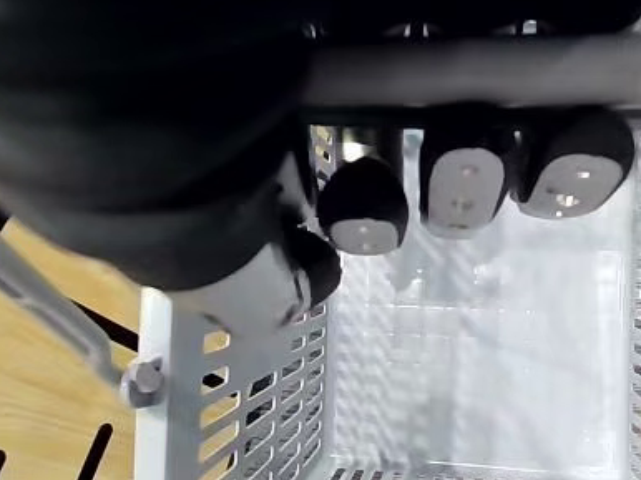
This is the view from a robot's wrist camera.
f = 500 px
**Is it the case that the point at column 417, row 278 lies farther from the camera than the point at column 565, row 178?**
Yep.

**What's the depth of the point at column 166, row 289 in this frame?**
8.0 cm.

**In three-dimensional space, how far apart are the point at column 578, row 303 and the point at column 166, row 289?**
31.9 cm.

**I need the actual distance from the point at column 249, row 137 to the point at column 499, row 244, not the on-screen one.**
30.8 cm.

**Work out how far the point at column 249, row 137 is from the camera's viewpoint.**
6.3 cm.

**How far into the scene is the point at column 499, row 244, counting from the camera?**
34.0 cm.

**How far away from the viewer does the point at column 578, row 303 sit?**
32.7 cm.

